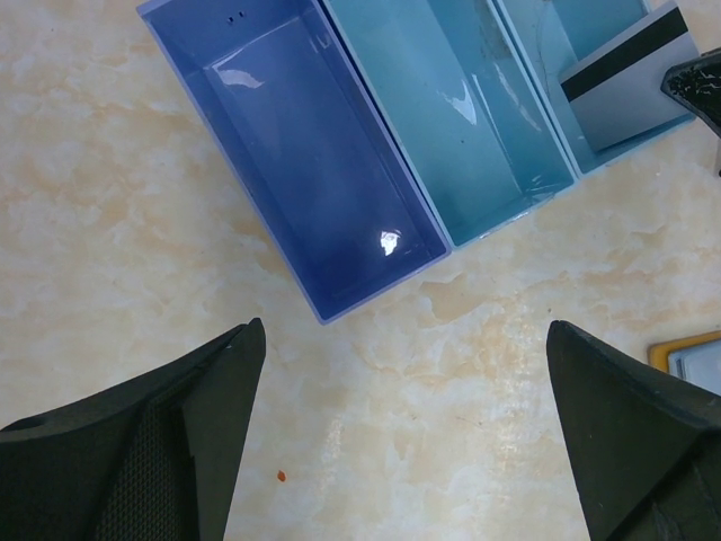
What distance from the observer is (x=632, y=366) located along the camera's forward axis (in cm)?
10.0

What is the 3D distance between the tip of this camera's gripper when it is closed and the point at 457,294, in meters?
0.173

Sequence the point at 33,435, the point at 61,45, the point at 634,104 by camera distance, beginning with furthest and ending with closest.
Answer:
1. the point at 61,45
2. the point at 634,104
3. the point at 33,435

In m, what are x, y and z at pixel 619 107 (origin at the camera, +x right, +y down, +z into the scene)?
(0.154, -0.097, 0.275)

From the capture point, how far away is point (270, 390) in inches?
12.29

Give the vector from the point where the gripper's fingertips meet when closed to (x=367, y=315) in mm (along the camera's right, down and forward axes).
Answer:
(-8, 9, 164)

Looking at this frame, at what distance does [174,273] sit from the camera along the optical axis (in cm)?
30.5

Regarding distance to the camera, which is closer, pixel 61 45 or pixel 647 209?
pixel 61 45

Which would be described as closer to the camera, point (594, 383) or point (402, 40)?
point (594, 383)

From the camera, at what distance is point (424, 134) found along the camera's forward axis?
0.999ft

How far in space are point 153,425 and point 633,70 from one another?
0.285 m

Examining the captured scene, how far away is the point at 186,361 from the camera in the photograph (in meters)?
0.112

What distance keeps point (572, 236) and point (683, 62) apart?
0.123m

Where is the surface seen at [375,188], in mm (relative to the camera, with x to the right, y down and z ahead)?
(10, -51, 305)

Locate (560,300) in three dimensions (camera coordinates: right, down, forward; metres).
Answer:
(0.135, 0.020, 0.318)

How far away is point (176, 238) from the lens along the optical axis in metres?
0.304

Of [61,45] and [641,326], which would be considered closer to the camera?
[61,45]

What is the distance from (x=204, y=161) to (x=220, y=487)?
0.744 ft

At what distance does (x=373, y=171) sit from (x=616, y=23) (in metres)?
0.165

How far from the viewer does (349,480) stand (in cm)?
31.8

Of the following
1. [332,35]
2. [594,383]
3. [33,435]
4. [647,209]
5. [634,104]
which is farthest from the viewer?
[647,209]

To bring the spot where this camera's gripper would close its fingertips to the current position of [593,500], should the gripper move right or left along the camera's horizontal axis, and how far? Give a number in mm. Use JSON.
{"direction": "right", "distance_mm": 40}

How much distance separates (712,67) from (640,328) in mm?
179

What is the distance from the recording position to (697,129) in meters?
0.316

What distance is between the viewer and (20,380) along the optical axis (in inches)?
12.00

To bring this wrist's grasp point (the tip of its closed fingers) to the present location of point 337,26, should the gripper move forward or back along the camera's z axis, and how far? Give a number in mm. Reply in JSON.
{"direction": "forward", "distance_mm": 77}

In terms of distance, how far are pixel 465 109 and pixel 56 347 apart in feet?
0.946
